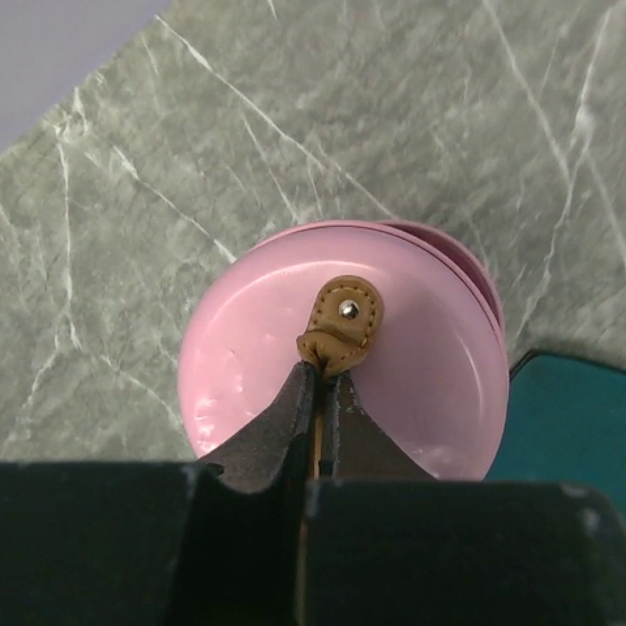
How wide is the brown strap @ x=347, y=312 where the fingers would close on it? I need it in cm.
1.9
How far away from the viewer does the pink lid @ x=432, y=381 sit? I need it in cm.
15.0
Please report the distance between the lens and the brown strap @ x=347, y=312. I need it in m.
0.146
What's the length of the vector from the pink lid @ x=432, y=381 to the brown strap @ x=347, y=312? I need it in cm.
3.2
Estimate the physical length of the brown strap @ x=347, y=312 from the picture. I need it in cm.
2.8
